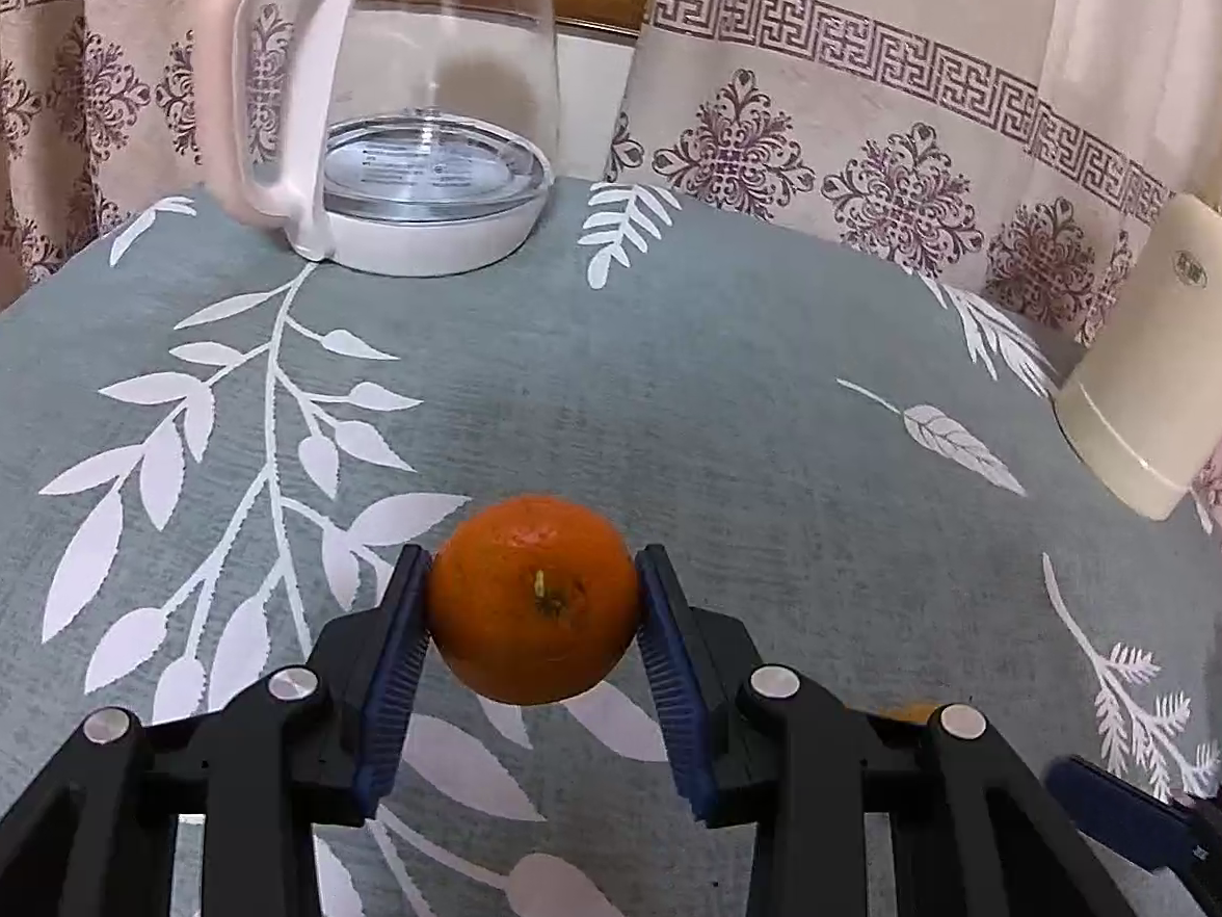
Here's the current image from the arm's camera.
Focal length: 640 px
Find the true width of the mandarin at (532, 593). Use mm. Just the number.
37
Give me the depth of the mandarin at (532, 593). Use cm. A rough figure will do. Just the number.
10
